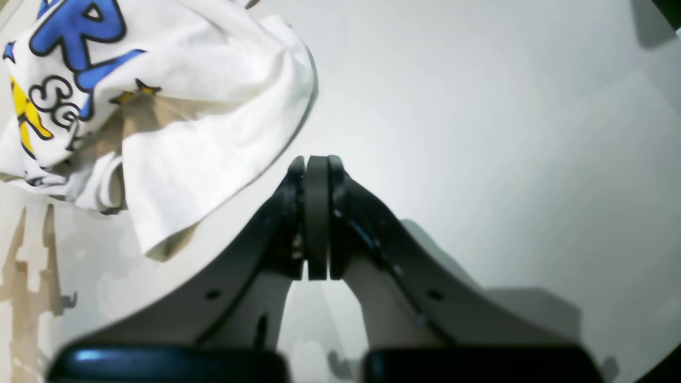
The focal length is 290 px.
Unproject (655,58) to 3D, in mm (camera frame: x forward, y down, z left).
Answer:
(175, -82, -194)

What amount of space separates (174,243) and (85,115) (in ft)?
0.38

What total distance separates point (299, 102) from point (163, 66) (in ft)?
0.32

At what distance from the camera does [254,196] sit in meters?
0.23

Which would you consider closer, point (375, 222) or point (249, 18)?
point (375, 222)

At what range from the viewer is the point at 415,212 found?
0.649 feet

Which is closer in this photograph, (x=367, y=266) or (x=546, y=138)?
(x=367, y=266)

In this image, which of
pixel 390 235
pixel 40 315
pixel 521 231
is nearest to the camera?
pixel 390 235

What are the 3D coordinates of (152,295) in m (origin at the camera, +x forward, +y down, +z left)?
(0.243, 0.087, 0.158)

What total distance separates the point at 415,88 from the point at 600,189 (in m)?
0.13

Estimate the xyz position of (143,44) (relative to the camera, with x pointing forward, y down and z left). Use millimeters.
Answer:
(211, -108, 145)

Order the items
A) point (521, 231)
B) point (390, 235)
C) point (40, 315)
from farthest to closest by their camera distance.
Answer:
point (40, 315) > point (521, 231) > point (390, 235)

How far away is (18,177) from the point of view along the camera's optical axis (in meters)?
0.30

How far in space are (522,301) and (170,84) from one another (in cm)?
27.5

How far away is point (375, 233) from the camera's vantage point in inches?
3.06

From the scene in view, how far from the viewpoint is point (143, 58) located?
7.97 inches

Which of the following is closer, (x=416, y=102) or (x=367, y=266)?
(x=367, y=266)

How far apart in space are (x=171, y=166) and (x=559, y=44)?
307 millimetres

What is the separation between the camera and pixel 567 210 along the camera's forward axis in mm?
175

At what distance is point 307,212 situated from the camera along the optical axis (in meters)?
0.09

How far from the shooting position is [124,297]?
0.823 feet

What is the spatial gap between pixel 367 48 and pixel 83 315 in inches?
13.34

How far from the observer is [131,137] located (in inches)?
9.82
